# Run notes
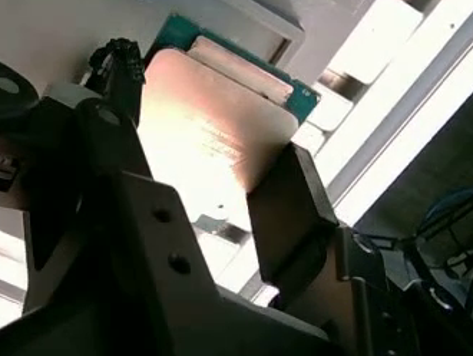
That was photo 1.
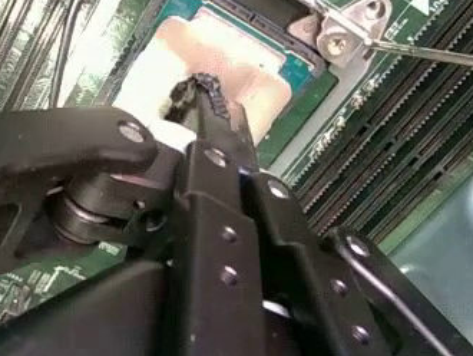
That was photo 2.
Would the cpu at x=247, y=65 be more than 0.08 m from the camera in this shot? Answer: Yep
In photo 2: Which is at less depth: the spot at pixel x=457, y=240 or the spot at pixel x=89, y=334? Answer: spot at pixel x=89, y=334
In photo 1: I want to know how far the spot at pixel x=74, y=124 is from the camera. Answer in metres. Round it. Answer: 0.11
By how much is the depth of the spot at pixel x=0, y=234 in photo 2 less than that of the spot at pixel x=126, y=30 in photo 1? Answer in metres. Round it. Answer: 0.10
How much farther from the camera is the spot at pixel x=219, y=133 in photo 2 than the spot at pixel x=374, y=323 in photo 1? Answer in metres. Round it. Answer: 0.05
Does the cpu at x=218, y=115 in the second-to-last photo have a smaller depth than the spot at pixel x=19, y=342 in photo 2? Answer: Nope
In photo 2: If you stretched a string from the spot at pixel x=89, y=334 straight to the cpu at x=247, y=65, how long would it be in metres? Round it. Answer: 0.10
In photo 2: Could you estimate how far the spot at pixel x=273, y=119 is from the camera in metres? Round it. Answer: 0.17
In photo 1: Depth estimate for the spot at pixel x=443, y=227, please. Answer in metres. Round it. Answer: 1.21
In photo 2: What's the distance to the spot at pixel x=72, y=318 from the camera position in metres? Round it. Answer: 0.07
